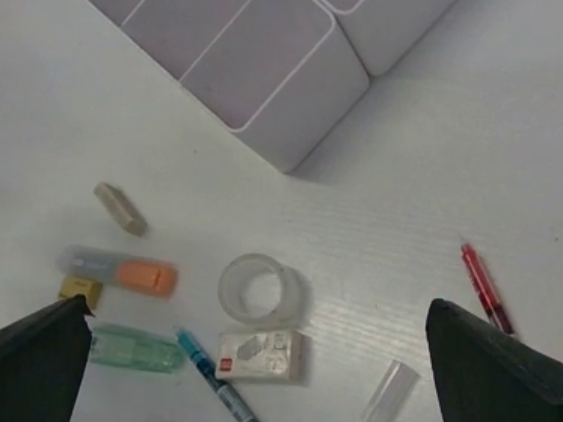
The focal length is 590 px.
how far till the fingertips are even with the translucent white four-compartment plastic box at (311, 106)
1. 231 mm 2. 465 mm
1
Do we move right or left to line up with the translucent white four-compartment plastic box?
1. right 2. left
1
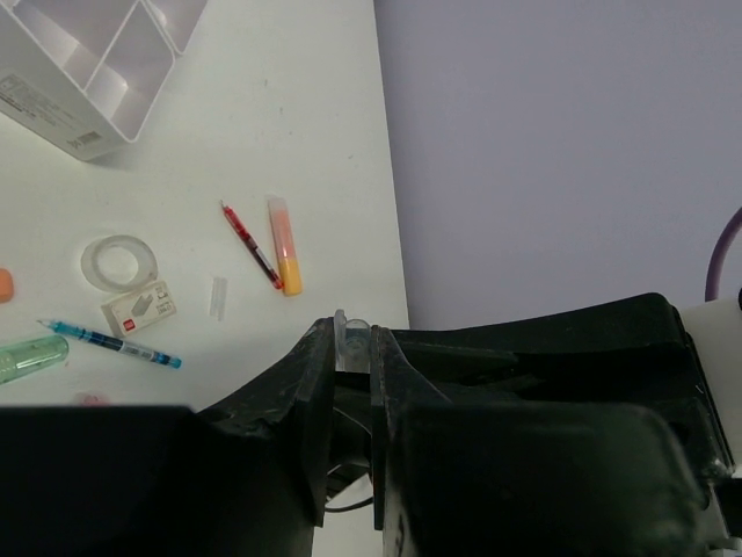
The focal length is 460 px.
how far till the fingertips are even with the red pen at (252, 244)
1. 96 mm 2. 162 mm 3. 273 mm
3
Do we move right or left to line up with the tape roll at (119, 262)?
1. left 2. right
1
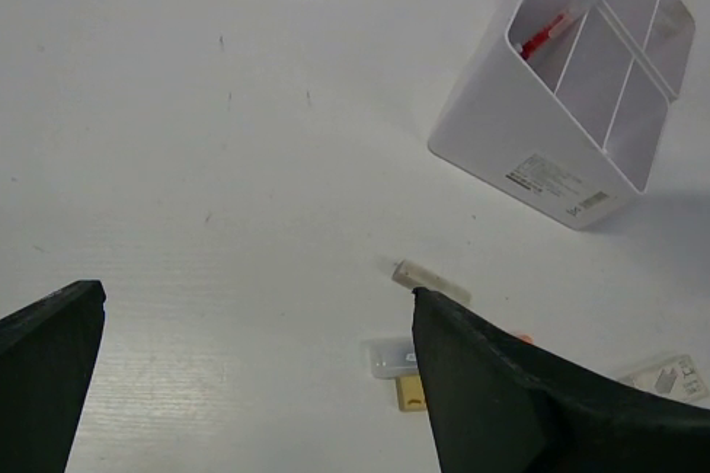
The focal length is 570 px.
how far till the fingertips are even with the red pen at (544, 32)
1. 286 mm 2. 581 mm 3. 1183 mm 4. 140 mm
1
Do we move right or left to line up with the red pen at (544, 32)?
1. right 2. left
1
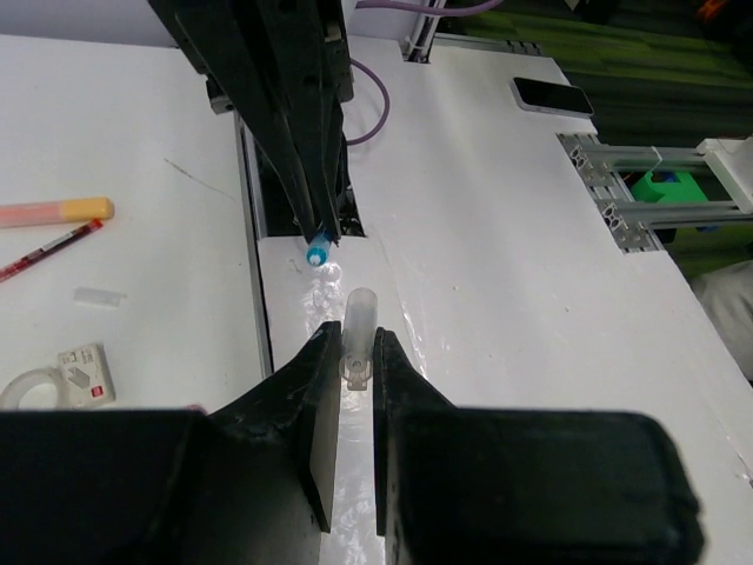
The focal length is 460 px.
how far till the fingertips are even with the blue pen at (317, 250)
1. 42 mm 2. 122 mm 3. 72 mm
3
Do we move right or left to line up with the blue pen at (317, 250)?
1. right 2. left
2
